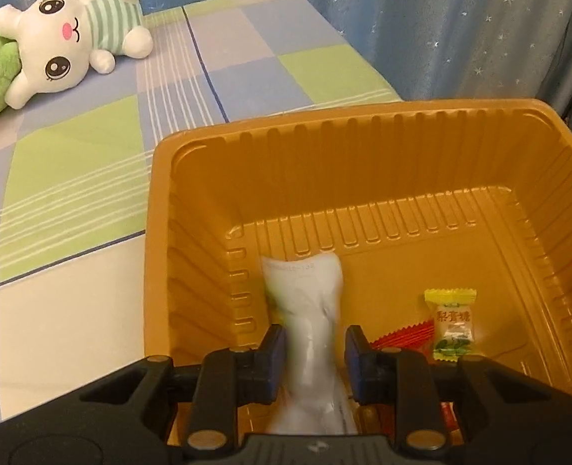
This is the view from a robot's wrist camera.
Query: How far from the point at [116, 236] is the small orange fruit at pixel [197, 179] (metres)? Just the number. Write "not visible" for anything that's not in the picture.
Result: not visible
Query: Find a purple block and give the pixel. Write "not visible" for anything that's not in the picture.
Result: not visible
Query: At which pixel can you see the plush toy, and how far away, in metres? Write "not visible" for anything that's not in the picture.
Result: [62, 46], 0.312 m
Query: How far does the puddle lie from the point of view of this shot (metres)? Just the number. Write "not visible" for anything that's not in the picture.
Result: not visible
